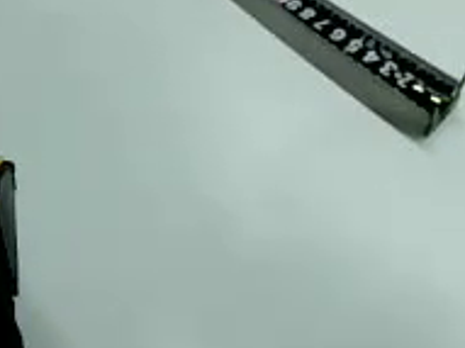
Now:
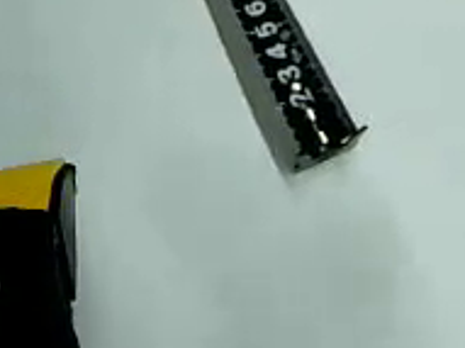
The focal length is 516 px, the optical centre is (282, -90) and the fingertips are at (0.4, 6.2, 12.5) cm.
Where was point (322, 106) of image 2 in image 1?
[424, 79]
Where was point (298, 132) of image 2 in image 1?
[420, 104]
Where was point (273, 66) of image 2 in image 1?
[375, 67]
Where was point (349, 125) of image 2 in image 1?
[451, 81]
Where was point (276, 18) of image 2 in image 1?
[357, 35]
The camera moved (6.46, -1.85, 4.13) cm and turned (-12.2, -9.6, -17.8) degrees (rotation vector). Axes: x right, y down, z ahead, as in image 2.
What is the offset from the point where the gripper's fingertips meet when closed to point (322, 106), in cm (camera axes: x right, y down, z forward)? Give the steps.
Same point in image 1: (424, 79)
Lens distortion: large, but it has little effect on this depth
Corrected for the turn = (424, 79) rotated by (12.2, 9.6, 17.8) degrees = (467, 19)
Shift in x = 467 − 322 = 145 px
Pixels from centre = 467 − 282 = 185 px
Depth = (focal length × move right − pixels from centre × move ahead) / shift = (516 × 6.46 − 185 × 4.13) / 145 = (3333.36 − 764.05) / 145 = 2569.31 / 145 = 17.7 cm
Right of the camera ≈ 1.4 cm
Down from the camera ≈ 7.1 cm
From the fingertips = (right, down, depth) − fingertips = (1.4, 7.1, 17.7) − (0.4, 6.2, 12.5) = (1.0, 0.9, 5.2) cm
Would closing now pinch that exact spot? no
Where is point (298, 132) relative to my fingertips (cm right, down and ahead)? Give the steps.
Same point in image 1: (420, 104)
Lens distortion: large, but it has little effect on this depth
Corrected for the turn = (420, 104) rotated by (12.2, 9.6, 17.8) degrees = (454, 39)
Shift in x = 454 − 298 = 156 px
Pixels from centre = 454 − 282 = 172 px
Depth = (focal length × move right − pixels from centre × move ahead) / shift = (516 × 6.46 − 172 × 4.13) / 156 = (3333.36 − 710.36) / 156 = 2623 / 156 = 16.8 cm
Right of the camera ≈ 0.6 cm
Down from the camera ≈ 7.7 cm
From the fingertips = (right, down, depth) − fingertips = (0.6, 7.7, 16.8) − (0.4, 6.2, 12.5) = (0.2, 1.5, 4.3) cm
Would closing now pinch that exact spot? no
